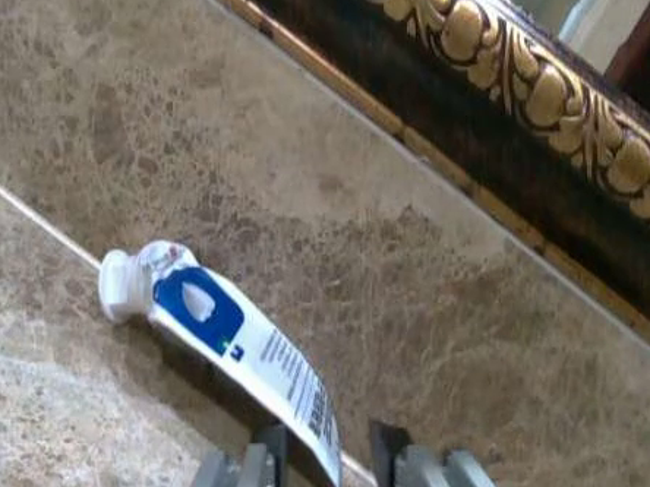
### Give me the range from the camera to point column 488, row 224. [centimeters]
About 22.1 cm.

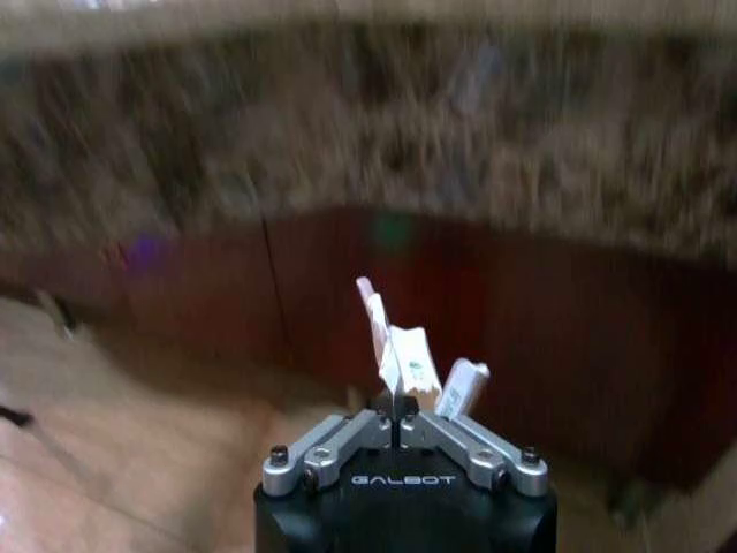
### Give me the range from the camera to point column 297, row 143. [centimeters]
About 44.7 cm.

